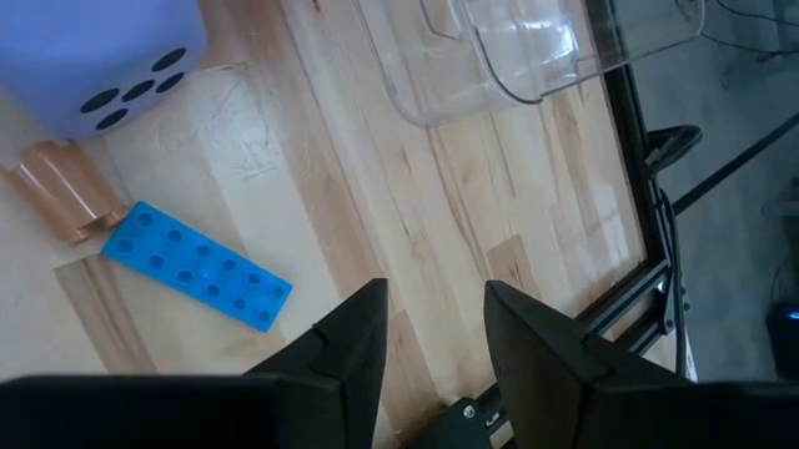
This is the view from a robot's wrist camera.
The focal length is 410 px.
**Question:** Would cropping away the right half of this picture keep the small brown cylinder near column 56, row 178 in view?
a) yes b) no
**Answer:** a) yes

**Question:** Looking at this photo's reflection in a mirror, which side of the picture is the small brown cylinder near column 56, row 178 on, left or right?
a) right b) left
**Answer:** a) right

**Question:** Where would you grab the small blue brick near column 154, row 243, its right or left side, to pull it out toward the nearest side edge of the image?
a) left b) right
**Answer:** a) left

